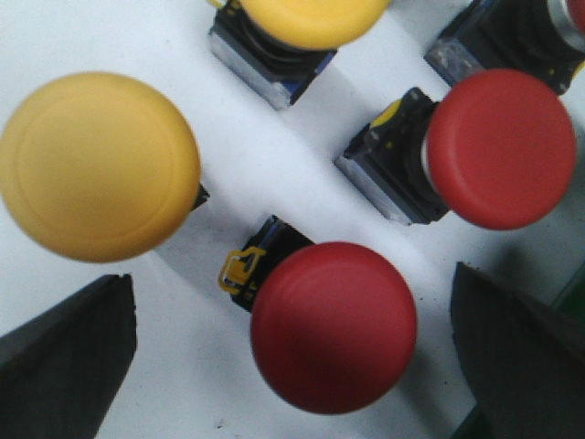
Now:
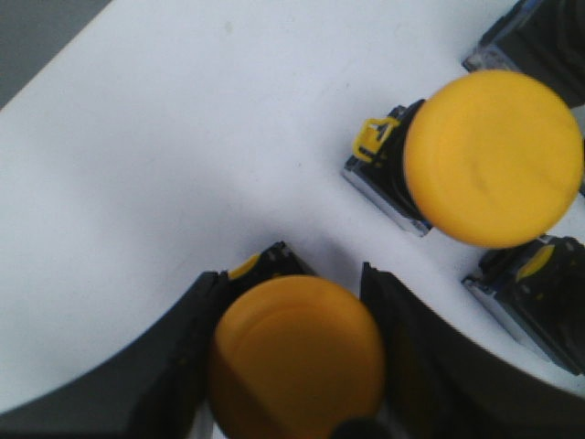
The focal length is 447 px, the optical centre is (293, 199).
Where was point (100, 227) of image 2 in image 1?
out of view
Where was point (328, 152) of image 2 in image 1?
[197, 28]
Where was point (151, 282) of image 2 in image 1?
hidden
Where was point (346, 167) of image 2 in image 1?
[209, 32]
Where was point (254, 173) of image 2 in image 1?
[118, 47]
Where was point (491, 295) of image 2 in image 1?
[351, 158]
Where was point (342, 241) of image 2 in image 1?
[215, 122]
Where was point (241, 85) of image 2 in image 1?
out of view
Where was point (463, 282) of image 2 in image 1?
[335, 161]
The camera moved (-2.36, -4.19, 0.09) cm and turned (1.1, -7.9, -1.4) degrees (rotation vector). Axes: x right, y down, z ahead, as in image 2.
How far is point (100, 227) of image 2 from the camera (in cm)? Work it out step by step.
Match in image 1: out of view, so can't triangulate
Estimated depth ~ 16.3 cm
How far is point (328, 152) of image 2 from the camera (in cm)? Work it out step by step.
Match in image 1: (197, 28)
Lens distortion: small
With the camera's turn undone = (197, 28) rotated by (-1.1, 7.9, 1.4) degrees = (264, 39)
Disparity in y = 39 - 152 = -113 px
Pixels from centre = 39 - 199 = -160 px
Depth = (focal length * move down - pixels from centre * move ahead) / disparity = (447 * (-4.19) - (-160) * 0.09) / (-113) = (-1872.93 - (-14.4)) / (-113) = -1858.53 / (-113) = 16.4 cm
